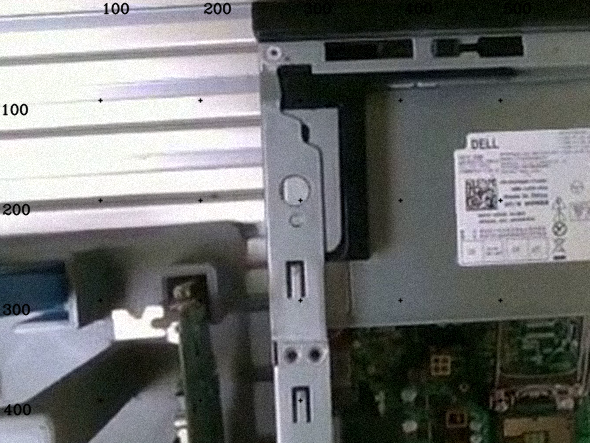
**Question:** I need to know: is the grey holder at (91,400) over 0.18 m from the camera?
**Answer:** Yes

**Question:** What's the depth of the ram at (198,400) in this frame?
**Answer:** I'd estimate 0.310 m.

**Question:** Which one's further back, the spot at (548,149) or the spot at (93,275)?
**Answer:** My answer is the spot at (93,275).

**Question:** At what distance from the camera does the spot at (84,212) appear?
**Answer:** 0.382 m or so.

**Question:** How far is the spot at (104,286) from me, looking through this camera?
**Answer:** Estimated at 0.374 m.

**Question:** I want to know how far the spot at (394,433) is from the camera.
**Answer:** About 0.360 m.

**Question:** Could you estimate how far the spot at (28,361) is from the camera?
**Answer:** That's 0.375 m.

